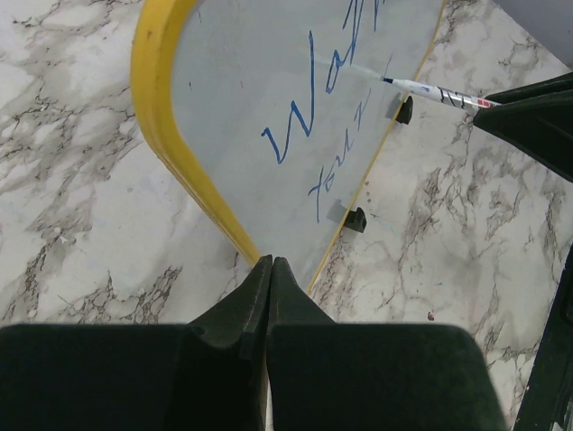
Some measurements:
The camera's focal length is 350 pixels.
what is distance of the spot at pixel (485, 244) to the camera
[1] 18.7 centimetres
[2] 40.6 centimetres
2

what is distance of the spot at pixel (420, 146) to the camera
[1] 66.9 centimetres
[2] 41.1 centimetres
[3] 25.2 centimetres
2

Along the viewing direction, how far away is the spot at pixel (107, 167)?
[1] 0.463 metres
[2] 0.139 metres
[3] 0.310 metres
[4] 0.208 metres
3

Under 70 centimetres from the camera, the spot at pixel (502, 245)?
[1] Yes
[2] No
1

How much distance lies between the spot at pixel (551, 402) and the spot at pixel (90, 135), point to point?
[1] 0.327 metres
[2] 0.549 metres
2

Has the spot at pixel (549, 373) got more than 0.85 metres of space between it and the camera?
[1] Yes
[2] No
2

